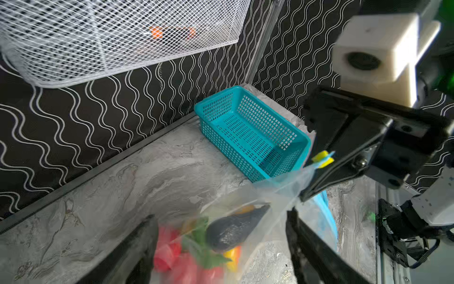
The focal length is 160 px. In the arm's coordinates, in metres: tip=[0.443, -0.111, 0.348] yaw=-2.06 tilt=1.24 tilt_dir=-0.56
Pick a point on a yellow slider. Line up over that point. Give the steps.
Yellow slider: at (321, 156)
Where the gripper would land: (188, 276)
Gap right in the picture ≈ 0.078 m
Gap up in the picture ≈ 0.046 m
Picture right, in the arm's axes = (cos(yaw), sin(yaw)) = (cos(-2.06), sin(-2.06)) = (-0.470, -0.883)
Picture up, in the arm's axes = (-sin(yaw), cos(yaw)) = (0.883, -0.470)
Move = gap right × picture right + gap up × picture up = 0.078 × (-0.470, -0.883) + 0.046 × (0.883, -0.470) = (0.004, -0.090) m
New position = tip + move = (0.443, -0.111) + (0.004, -0.090) = (0.447, -0.201) m
Length of the move = √(0.004² + (-0.090)²) = 0.090 m
Lined up before moving (within 0.02 m)? 0.090 ≥ 0.02, so no
